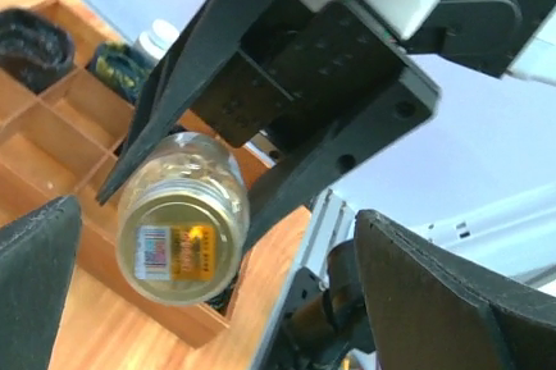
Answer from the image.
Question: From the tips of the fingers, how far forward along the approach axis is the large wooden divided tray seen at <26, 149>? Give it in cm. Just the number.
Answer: 22.4

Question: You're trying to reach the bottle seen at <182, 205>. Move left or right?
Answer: left

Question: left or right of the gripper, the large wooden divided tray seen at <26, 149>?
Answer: left

